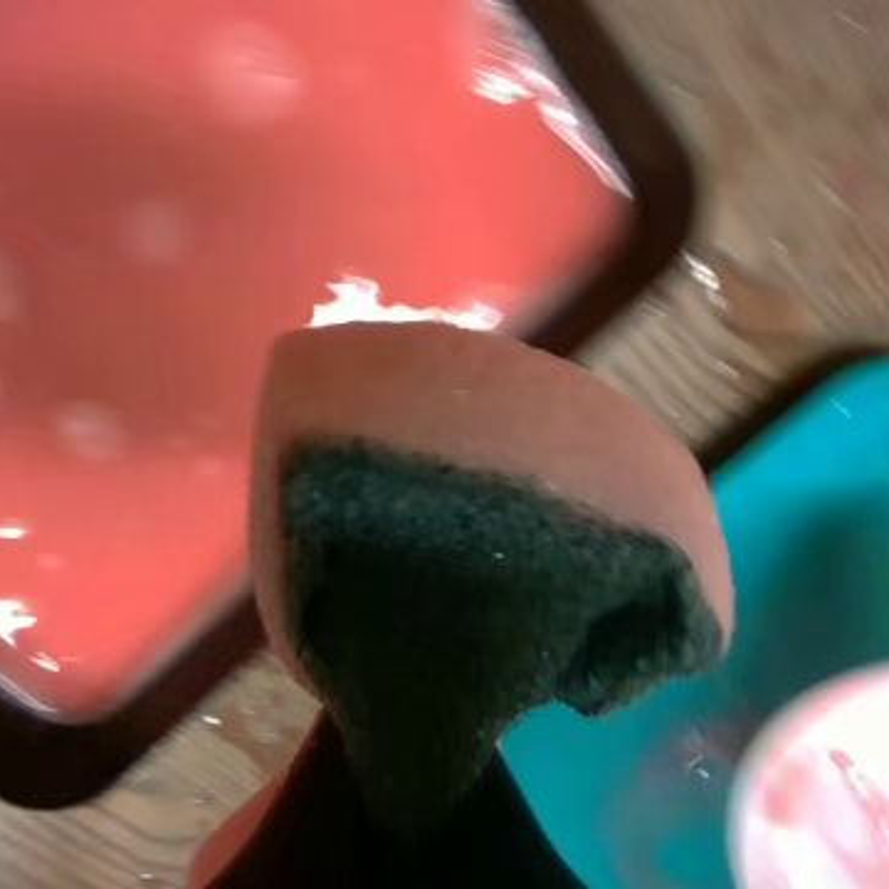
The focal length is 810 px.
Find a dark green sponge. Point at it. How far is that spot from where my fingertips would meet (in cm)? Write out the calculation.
Where the fingertips would meet: at (388, 731), depth ≈ 9.5 cm
Dark green sponge: at (487, 603), depth ≈ 7.5 cm
Ahead = object depth - fingertip depth = 7.5 - 9.5 = -2.0 cm
Right of the fingertips ≈ 0.9 cm
Down from the fingertips ≈ -1.9 cm
Straight-line distance = √(ahead² + right² + down²) = √((-2.0)² + 0.9² + (-1.9)²) = 2.9 cm
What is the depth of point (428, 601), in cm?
7.4
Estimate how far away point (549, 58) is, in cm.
22.8
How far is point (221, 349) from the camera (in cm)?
24.0
